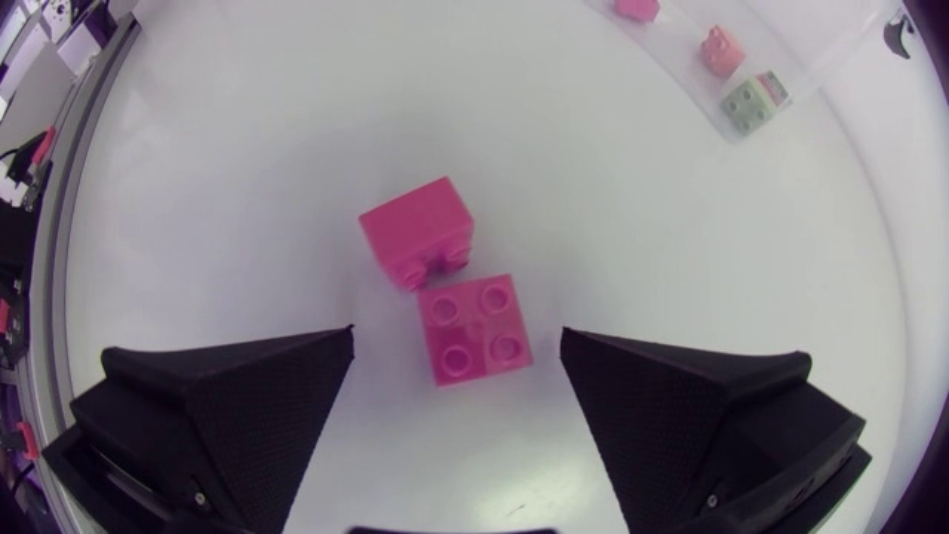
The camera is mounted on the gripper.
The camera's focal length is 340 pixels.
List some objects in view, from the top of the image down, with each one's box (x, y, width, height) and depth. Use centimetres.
1. pink toy brick: [359, 177, 114, 114], 9.9 cm
2. pink toy brick: [418, 274, 114, 112], 10.5 cm

